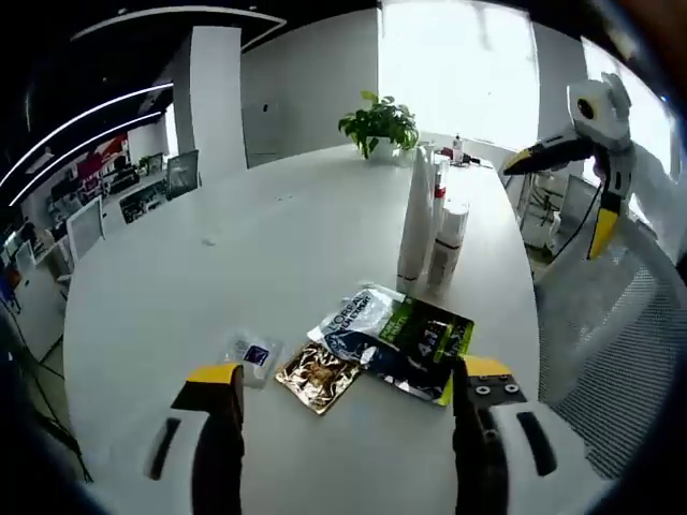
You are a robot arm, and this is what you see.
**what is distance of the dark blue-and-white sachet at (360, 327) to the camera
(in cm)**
Roughly 24.0 cm

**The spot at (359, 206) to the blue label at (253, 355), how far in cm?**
Roughly 40.8 cm

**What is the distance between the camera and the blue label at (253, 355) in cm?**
Roughly 21.1 cm

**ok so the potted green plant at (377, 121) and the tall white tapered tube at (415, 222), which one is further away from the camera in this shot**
The potted green plant

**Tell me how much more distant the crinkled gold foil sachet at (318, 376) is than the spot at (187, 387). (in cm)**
Roughly 12.8 cm

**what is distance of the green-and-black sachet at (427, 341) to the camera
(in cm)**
Roughly 22.1 cm

